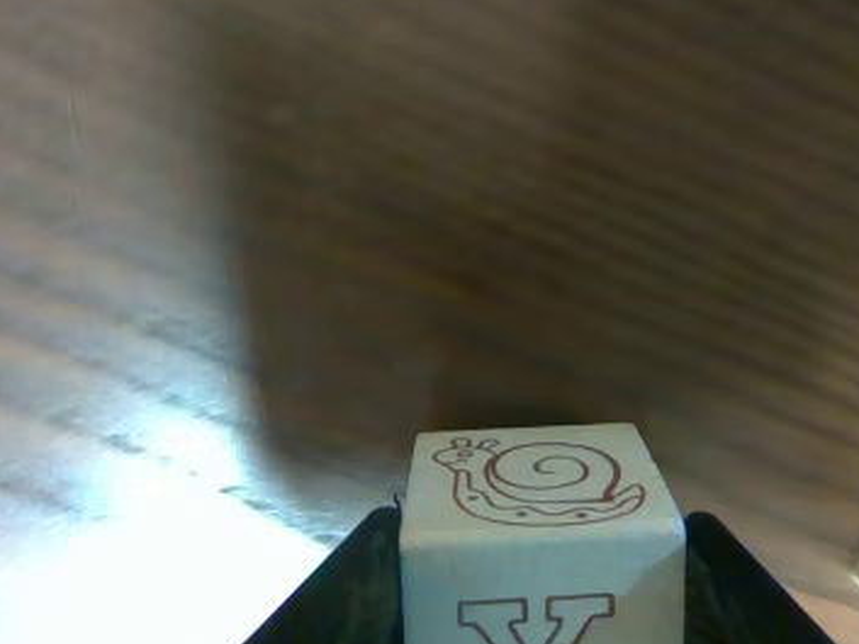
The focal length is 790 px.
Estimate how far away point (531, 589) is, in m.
0.08
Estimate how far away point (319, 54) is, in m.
0.10
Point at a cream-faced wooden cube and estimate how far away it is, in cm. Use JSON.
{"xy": [543, 538], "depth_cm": 8.2}
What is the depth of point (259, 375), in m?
0.11
